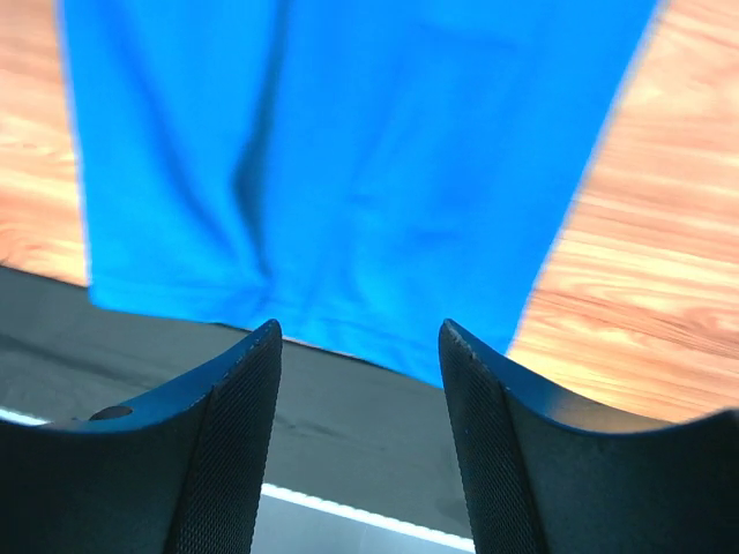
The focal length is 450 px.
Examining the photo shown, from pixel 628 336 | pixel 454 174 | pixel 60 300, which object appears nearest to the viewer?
pixel 454 174

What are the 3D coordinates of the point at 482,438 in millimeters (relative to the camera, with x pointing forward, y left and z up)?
(101, -27, -37)

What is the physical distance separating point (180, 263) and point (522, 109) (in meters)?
0.185

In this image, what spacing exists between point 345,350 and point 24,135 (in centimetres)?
21.0

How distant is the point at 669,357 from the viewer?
22.9 cm

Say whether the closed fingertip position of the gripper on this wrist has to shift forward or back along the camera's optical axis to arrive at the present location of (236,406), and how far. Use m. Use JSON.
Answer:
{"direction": "back", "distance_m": 0.052}

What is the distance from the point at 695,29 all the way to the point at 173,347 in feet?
0.999

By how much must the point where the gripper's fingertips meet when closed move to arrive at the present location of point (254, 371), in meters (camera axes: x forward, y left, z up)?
(-0.037, 0.027, -0.004)

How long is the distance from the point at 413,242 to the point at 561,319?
87 millimetres

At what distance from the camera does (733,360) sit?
224 mm

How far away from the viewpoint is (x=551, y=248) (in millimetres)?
214

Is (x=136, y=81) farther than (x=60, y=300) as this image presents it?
No

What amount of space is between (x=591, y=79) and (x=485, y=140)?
0.047 meters

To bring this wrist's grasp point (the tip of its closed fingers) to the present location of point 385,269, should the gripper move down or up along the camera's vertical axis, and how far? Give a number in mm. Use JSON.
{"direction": "up", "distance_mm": 23}

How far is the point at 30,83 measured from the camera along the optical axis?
227mm

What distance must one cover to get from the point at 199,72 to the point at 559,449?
8.48 inches

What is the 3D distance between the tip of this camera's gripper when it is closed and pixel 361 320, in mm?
95

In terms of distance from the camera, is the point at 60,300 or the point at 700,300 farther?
the point at 60,300

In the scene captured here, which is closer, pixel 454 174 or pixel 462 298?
pixel 454 174

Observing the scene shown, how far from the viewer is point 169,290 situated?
24.3 centimetres

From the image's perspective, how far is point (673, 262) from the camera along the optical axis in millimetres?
209

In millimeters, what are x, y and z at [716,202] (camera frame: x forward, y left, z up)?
(196, -156, 32)

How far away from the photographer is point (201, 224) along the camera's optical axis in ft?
0.767

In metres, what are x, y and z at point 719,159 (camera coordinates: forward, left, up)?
(0.189, -0.153, 0.049)

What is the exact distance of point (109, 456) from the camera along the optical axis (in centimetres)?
5.0

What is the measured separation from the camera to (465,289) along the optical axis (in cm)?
22.8

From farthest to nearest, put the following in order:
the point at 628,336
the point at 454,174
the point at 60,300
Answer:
1. the point at 60,300
2. the point at 628,336
3. the point at 454,174
